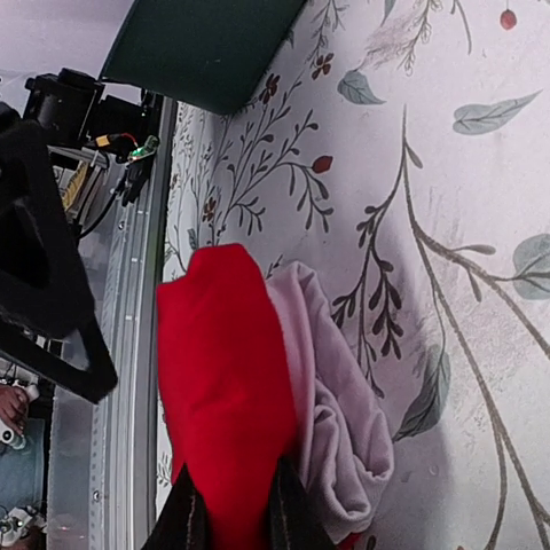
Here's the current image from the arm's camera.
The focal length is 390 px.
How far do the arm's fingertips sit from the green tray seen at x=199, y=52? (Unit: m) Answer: 0.191 metres
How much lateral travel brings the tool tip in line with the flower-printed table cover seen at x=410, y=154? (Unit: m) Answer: Right: 0.051 metres
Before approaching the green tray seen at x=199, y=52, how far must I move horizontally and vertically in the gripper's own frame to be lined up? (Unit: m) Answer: Left: 0.018 metres, up: 0.114 metres
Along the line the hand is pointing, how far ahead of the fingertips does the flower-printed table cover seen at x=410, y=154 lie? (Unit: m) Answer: 0.046 metres
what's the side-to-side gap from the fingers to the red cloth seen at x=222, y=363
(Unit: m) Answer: Left: 0.004 metres
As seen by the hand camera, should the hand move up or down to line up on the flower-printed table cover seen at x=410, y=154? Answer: Up
